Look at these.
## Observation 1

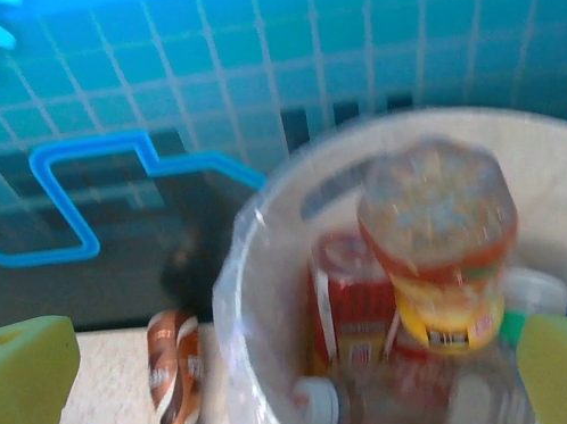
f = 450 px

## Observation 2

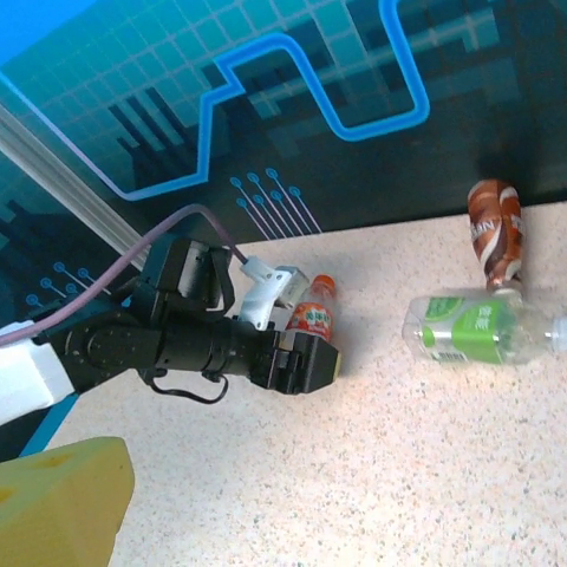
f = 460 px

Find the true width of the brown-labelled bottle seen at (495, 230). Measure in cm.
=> 5.3
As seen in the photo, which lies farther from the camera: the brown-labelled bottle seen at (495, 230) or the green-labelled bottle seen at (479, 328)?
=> brown-labelled bottle
